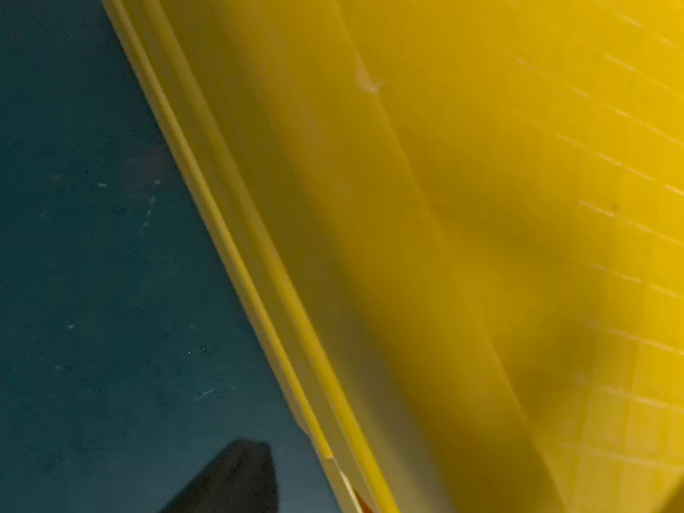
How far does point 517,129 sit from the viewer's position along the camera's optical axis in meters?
0.102

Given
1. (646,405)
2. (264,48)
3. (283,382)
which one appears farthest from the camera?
(283,382)

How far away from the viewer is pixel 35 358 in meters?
0.290

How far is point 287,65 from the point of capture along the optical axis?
88mm

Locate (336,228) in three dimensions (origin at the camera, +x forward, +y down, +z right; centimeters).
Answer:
(9.2, -0.4, 0.0)

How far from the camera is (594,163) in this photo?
10.6 centimetres

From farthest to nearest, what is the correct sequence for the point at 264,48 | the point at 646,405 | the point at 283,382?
the point at 283,382 > the point at 646,405 > the point at 264,48

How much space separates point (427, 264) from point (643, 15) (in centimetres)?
6.9

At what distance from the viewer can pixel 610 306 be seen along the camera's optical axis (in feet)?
0.351

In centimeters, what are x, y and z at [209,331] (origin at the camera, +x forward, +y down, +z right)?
(30.5, 2.9, -5.5)

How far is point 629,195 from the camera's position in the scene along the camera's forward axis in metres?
0.108

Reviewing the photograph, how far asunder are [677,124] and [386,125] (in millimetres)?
65

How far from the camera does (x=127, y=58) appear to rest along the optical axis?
0.295 m

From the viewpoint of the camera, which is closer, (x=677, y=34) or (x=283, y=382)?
(x=677, y=34)

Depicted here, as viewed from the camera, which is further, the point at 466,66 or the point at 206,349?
the point at 206,349

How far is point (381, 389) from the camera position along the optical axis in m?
0.105

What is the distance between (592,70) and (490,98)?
0.078 ft

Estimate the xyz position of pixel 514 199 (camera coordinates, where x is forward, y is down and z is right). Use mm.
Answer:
(102, -9, 30)

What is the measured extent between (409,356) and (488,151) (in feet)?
0.112

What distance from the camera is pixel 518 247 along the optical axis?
0.102 meters

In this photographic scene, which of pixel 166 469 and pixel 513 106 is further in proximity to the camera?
pixel 166 469

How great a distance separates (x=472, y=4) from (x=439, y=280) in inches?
1.79

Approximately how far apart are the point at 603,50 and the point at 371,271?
0.061 metres
